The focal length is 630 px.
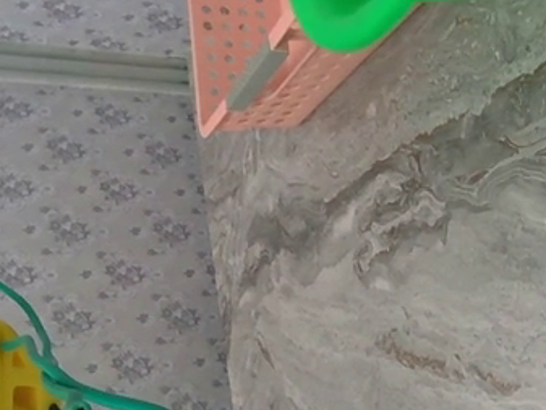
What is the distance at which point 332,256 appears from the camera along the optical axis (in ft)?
1.559

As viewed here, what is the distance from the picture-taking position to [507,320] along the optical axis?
312 mm

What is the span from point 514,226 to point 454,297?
0.057m

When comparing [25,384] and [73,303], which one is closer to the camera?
[25,384]

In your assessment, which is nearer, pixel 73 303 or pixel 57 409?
pixel 57 409

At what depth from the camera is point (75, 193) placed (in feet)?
2.603

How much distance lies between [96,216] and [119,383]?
0.215 m

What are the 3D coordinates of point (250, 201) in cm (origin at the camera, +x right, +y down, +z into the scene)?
(-2.3, -0.2, 63.4)

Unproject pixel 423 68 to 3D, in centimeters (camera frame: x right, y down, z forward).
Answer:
(8.7, -7.8, 38.5)

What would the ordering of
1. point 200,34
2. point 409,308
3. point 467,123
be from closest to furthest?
point 467,123 < point 409,308 < point 200,34

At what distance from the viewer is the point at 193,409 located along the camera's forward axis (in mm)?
720

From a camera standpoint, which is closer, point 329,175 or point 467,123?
point 467,123

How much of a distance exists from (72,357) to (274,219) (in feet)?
1.002

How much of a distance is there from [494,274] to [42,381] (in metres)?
0.223

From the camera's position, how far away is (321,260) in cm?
49.1

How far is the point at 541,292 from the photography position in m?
0.294

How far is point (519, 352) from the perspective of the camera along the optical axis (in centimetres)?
30.4

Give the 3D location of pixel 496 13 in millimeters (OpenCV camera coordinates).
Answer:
(110, -93, 331)

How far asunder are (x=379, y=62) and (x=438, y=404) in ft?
0.715

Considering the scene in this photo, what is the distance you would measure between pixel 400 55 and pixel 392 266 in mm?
130

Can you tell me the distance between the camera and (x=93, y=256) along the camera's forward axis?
0.763 meters

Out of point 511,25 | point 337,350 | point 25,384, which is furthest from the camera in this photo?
point 337,350

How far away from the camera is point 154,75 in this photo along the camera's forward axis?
90.1 centimetres
